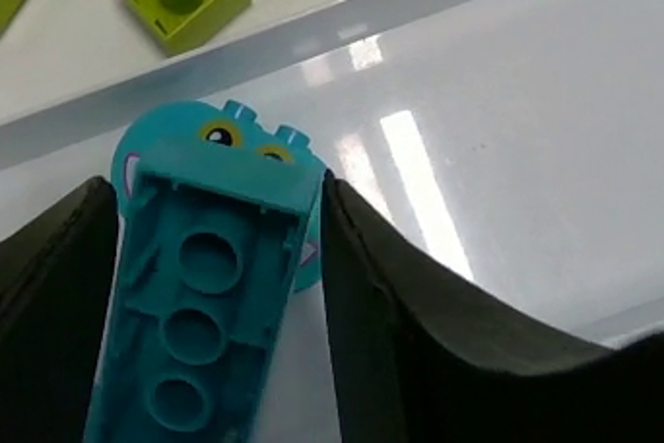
With respect to the tray seen at x=608, y=109, is the teal-blue lego seen at x=216, y=216 on the right or the left as seen in the photo?
Left.
Going by the picture alone, is the tray seen at x=608, y=109 up or down from the teal-blue lego seen at x=216, y=216? One word.
Up.
